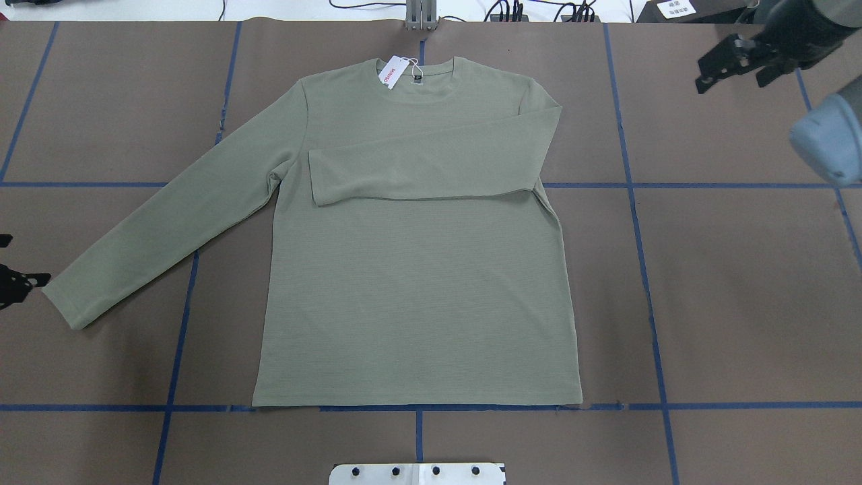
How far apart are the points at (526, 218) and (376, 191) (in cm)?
28.5
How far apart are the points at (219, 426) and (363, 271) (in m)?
0.334
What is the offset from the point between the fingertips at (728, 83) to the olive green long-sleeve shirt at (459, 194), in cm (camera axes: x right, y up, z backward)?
-35.5, -12.7, -24.2
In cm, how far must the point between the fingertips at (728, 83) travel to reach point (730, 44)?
11.7
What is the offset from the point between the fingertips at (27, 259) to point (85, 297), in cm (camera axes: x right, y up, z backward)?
1.1, -6.9, -10.4
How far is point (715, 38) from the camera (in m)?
1.031
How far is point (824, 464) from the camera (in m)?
0.736
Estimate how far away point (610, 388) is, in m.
0.771
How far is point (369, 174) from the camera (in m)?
0.895
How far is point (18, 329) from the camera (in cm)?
78.9
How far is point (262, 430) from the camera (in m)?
0.740
